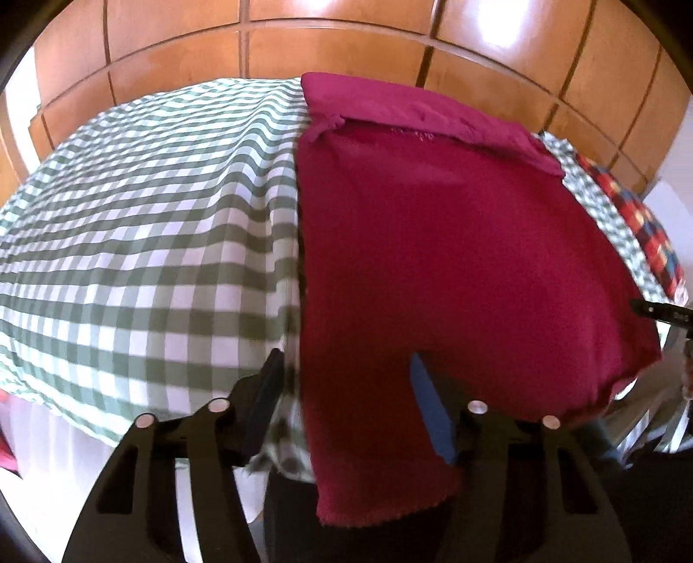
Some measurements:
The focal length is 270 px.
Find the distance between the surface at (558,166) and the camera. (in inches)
around 11.8 in
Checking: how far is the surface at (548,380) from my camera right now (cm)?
around 12.6 cm
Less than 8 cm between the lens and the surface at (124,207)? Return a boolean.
false
